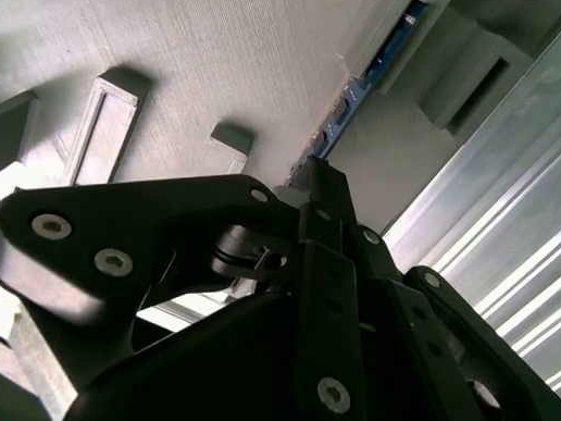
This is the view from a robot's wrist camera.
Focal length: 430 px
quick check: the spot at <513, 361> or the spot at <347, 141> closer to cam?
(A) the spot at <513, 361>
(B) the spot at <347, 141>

(A) the spot at <513, 361>

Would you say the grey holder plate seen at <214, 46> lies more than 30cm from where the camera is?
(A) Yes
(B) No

(B) No

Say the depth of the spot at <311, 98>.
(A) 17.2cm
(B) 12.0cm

(A) 17.2cm

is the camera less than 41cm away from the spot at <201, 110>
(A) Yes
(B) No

(A) Yes

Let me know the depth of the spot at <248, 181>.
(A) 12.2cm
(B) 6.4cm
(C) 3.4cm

(A) 12.2cm

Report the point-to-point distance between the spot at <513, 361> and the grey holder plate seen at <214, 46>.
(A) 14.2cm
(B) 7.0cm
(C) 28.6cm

(A) 14.2cm

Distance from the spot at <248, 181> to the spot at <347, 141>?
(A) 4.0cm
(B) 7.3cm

(B) 7.3cm

